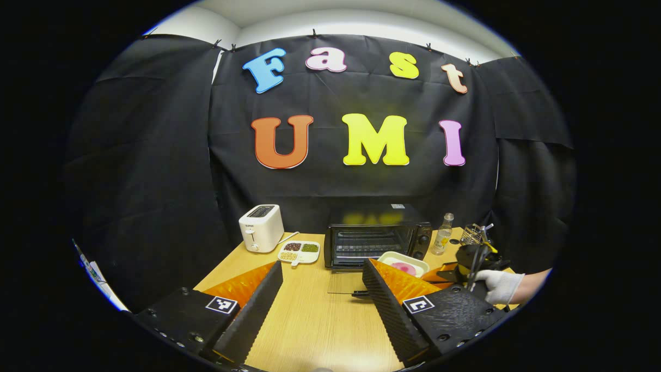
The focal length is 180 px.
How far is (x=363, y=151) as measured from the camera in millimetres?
784

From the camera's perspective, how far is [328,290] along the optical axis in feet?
1.307

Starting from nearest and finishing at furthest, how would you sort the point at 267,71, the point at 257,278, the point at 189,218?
1. the point at 257,278
2. the point at 189,218
3. the point at 267,71

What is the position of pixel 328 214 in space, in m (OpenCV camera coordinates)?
(-0.011, 0.152, 0.812)

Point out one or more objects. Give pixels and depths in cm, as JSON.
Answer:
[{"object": "oven", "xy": [378, 238], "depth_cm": 61.9}, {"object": "table", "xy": [305, 317], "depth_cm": 29.1}]

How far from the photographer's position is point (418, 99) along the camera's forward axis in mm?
733

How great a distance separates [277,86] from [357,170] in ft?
2.112

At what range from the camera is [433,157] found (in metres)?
0.767

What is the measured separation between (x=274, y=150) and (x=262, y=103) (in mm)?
296

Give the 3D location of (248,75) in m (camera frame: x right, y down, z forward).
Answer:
(-0.446, -0.699, 0.694)

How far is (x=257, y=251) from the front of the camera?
560 mm

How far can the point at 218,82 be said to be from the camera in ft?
2.096

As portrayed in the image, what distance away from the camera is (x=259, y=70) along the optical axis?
695 millimetres

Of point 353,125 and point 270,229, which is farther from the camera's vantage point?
point 353,125

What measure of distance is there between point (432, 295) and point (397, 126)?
0.846 meters

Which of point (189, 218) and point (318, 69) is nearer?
point (189, 218)

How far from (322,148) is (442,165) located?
0.629m

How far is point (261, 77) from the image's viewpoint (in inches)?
27.87
